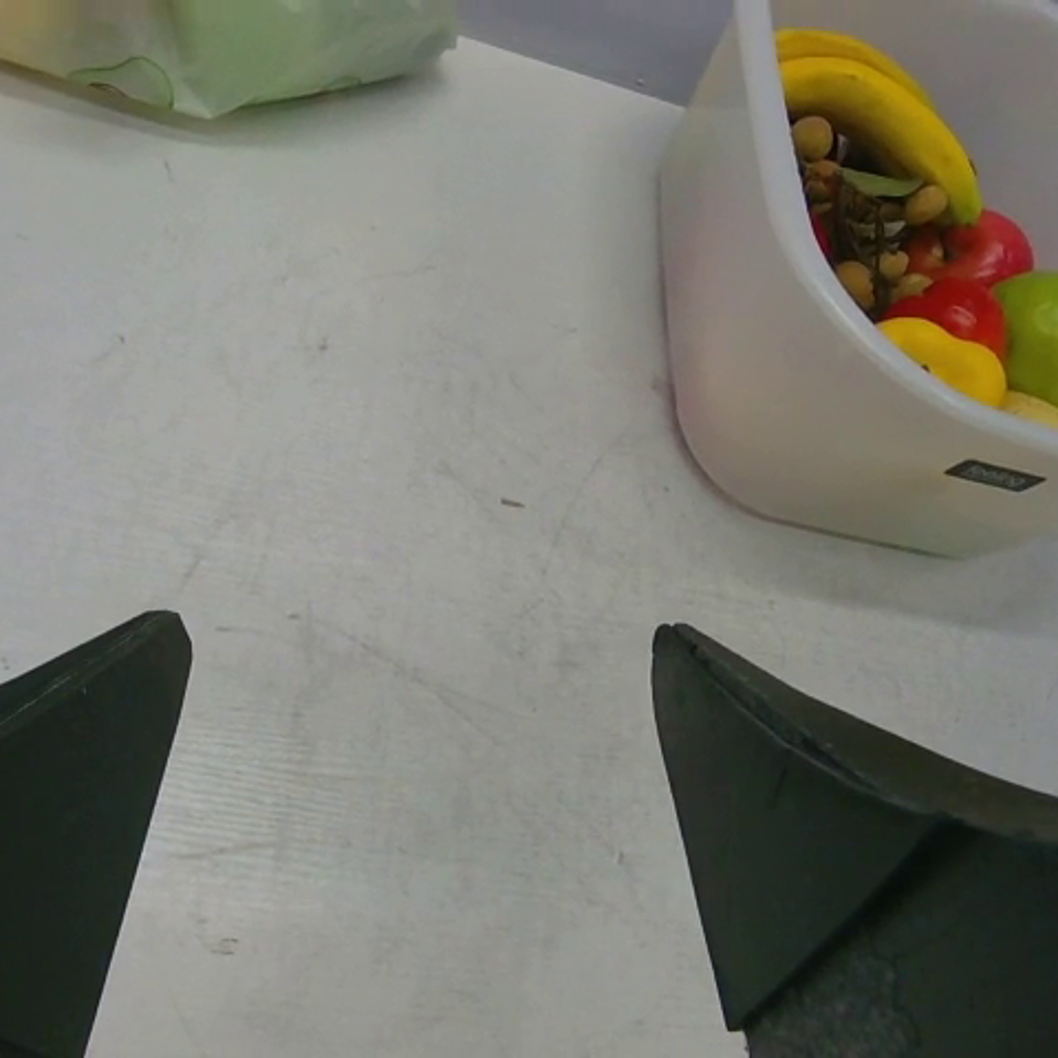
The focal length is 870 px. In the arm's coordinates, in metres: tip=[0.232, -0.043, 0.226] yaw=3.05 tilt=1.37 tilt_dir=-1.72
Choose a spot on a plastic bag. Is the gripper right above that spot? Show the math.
Plastic bag: at (192, 56)
Spot straight below the gripper: (279, 828)
Error right in the image ≈ -0.087 m
Error up in the image ≈ 0.366 m
Image right, in the arm's axes = (cos(yaw), sin(yaw)) = (cos(3.05), sin(3.05)) = (-0.996, 0.091)
Image up, in the arm's axes = (-sin(yaw), cos(yaw)) = (-0.091, -0.996)
Move = error right × image right + error up × image up = -0.087 × (-0.996, 0.091) + 0.366 × (-0.091, -0.996) = (0.053, -0.372) m
Goal = tip + move = (0.232, -0.043) + (0.053, -0.372) = (0.285, -0.415) m
Length of the move = √(0.053² + (-0.372)²) = 0.376 m
Lined up (within 0.02 m)? 0.376 ≥ 0.02, so no
